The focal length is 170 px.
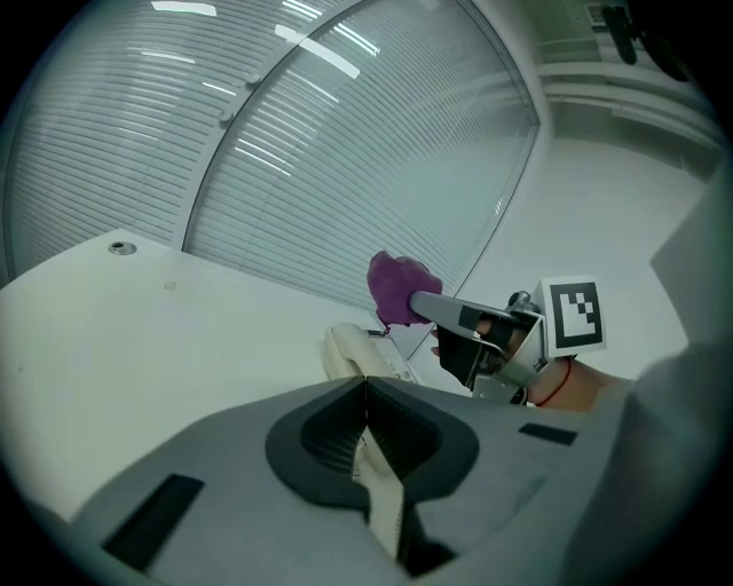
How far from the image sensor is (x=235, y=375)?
172 millimetres

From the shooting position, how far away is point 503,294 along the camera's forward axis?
73.8 cm

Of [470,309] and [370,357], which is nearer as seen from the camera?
[470,309]

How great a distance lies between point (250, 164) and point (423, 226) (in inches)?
22.43

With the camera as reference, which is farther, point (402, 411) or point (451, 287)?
point (451, 287)

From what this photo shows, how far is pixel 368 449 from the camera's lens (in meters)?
0.159

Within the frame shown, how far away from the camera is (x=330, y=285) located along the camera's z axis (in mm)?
561

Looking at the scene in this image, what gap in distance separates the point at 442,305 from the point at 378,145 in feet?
1.628

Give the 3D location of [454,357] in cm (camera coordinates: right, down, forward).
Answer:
(10.4, 8.1, 19.1)

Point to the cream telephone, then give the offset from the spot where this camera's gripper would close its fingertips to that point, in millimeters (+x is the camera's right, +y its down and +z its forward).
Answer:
[349,349], offset (-33, 27, 118)

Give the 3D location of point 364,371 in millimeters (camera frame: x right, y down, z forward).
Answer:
(-5, 101, 206)

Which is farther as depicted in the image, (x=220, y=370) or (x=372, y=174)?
(x=372, y=174)

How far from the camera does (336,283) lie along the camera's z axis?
565 mm

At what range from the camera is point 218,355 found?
17.9cm

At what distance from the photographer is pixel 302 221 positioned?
17.03 inches

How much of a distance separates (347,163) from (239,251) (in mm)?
374

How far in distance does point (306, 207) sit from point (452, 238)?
23.89 inches

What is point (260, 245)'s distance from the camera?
41.3cm
